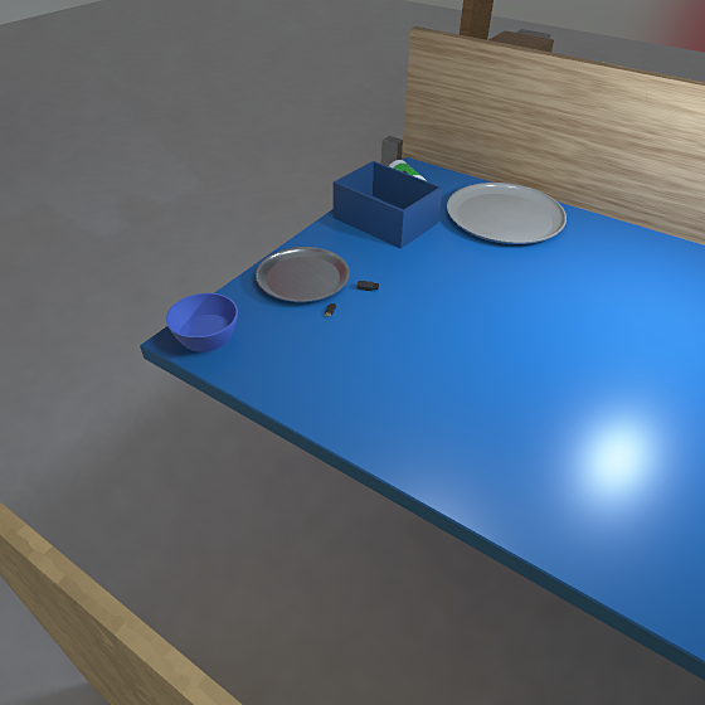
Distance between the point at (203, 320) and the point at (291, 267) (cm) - 19.2 cm
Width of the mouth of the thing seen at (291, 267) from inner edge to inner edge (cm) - 15.1 cm
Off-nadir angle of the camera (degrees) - 47°
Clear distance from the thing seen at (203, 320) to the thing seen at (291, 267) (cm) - 7.3 cm
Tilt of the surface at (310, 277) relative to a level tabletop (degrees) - 0°
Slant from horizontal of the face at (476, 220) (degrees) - 0°
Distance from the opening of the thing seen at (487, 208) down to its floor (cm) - 1.4 cm
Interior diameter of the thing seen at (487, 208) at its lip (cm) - 21.8 cm
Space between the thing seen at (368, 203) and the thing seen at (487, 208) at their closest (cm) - 1.9 cm
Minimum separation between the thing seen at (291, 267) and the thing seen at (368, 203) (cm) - 10.4 cm
